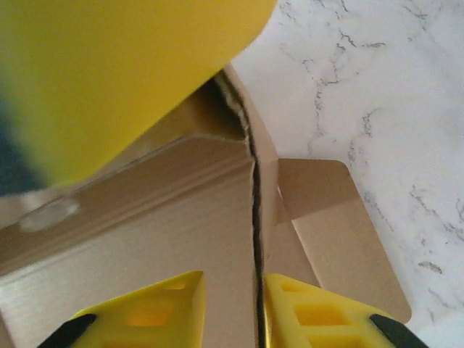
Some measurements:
[request] does the box at [191, 199] fall within 19 cm of gripper tips
[reply] yes
